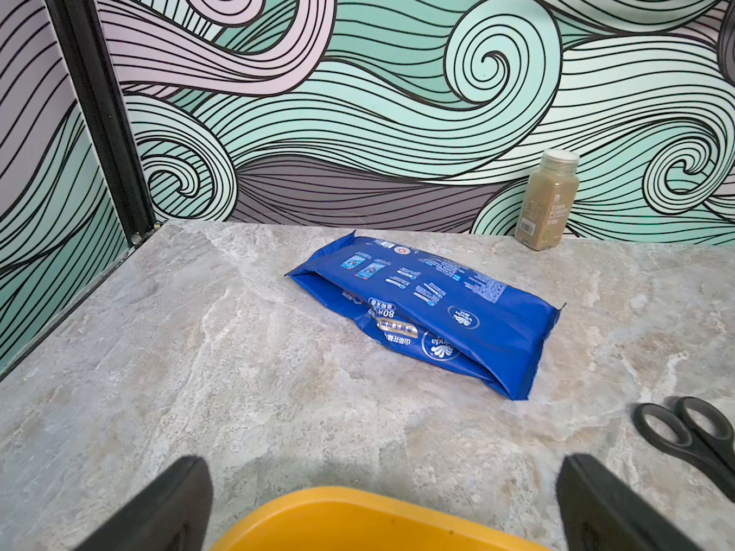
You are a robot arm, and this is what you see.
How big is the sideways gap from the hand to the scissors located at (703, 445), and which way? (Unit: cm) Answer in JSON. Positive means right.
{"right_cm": 21.1}
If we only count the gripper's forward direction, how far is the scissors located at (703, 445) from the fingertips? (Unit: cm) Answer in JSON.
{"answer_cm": 10.2}
